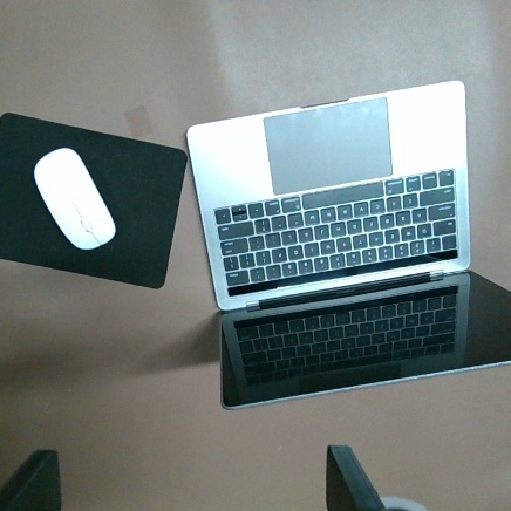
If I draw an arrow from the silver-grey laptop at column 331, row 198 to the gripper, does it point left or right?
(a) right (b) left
(b) left
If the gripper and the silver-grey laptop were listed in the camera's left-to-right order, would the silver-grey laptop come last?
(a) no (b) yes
(b) yes
